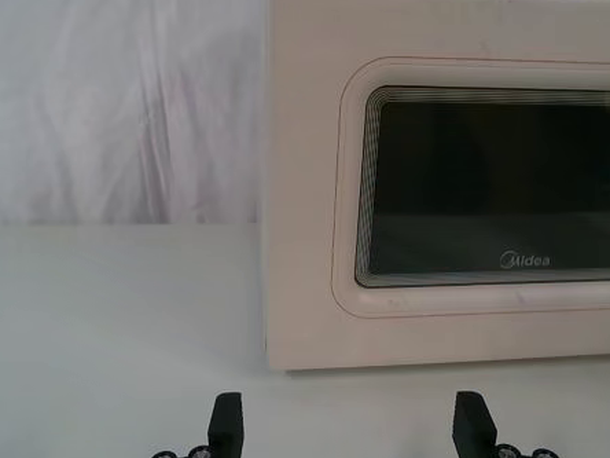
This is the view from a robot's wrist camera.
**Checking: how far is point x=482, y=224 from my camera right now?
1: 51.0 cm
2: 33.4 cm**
2

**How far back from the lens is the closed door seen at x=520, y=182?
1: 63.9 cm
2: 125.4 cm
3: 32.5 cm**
3

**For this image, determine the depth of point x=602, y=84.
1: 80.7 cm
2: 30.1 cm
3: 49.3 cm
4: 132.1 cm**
2

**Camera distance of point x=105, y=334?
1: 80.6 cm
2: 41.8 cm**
2

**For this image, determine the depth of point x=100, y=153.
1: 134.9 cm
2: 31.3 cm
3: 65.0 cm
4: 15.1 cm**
3

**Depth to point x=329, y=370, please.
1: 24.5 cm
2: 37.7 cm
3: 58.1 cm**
2

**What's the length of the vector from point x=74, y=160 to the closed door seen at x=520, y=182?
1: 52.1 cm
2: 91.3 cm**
1

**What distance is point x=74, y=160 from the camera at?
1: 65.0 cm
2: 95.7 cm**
1

